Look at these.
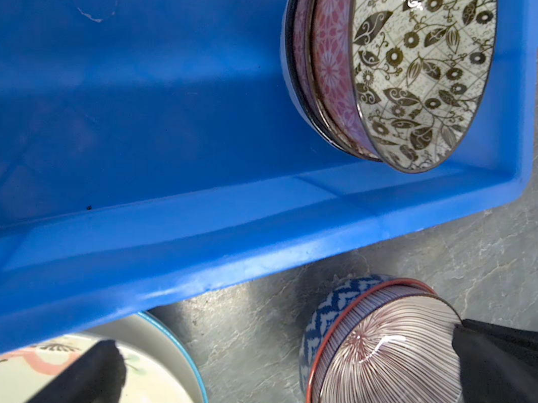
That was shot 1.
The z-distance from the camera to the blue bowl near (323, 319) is 23.4 cm.
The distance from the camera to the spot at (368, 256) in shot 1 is 28.2 cm.
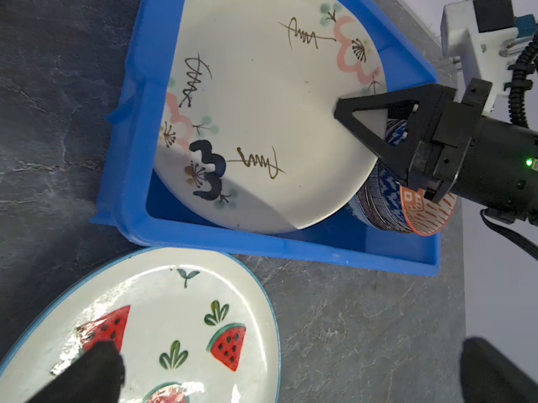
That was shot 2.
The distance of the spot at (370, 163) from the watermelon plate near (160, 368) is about 20.9 cm.
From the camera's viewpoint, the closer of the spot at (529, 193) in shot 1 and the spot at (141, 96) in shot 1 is the spot at (141, 96) in shot 1.
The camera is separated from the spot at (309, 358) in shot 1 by 22.8 cm.
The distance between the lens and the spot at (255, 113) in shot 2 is 26.8 cm.
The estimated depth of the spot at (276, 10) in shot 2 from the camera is 26.4 cm.
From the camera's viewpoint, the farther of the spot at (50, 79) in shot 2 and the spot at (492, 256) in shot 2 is the spot at (492, 256) in shot 2.
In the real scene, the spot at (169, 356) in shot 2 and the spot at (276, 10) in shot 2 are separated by 25.8 cm, point to point.
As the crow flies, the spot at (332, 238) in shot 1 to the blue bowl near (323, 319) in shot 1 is 10.8 cm.
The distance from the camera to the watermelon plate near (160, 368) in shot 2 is 25.1 cm.
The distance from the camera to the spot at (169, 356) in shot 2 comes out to 25.5 cm.
